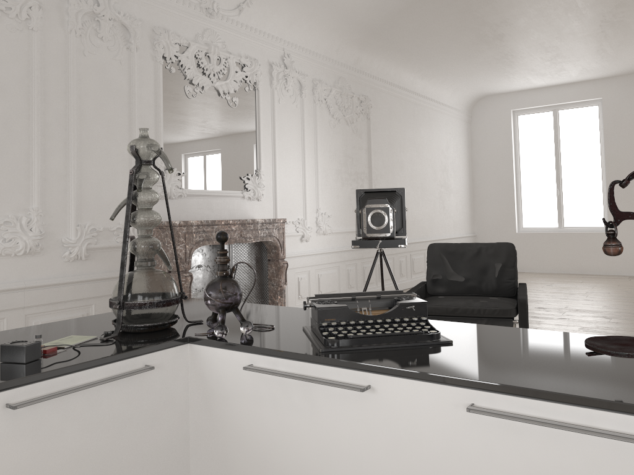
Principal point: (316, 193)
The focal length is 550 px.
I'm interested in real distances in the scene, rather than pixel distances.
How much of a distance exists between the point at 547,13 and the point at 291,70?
3425 millimetres

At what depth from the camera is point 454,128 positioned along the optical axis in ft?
37.4

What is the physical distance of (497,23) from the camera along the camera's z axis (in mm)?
7427

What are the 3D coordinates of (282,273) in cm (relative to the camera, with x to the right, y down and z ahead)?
(-37, 86, 587)

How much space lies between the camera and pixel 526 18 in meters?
7.29

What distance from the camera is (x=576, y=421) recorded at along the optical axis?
102cm

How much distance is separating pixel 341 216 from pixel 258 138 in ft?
6.44

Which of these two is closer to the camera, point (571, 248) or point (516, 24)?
point (516, 24)

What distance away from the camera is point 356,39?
7.80 m

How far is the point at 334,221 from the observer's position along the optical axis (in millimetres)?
7568

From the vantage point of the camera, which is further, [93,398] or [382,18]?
[382,18]

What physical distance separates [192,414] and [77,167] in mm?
3424

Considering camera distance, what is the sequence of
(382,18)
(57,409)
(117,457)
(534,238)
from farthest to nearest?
(534,238) → (382,18) → (117,457) → (57,409)

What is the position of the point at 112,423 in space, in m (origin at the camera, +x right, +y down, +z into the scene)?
(-0.53, 0.59, 1.42)

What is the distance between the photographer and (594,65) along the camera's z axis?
9.69 m

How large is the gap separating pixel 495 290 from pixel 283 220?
2276mm

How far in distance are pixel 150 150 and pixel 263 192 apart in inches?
182

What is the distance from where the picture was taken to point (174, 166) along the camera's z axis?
5347mm

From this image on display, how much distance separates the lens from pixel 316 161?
23.9 feet

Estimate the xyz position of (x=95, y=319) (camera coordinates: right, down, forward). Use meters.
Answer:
(-0.80, 0.45, 1.97)

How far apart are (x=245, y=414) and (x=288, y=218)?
526 centimetres

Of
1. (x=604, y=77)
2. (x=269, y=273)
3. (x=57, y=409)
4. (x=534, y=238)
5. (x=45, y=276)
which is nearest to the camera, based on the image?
(x=57, y=409)
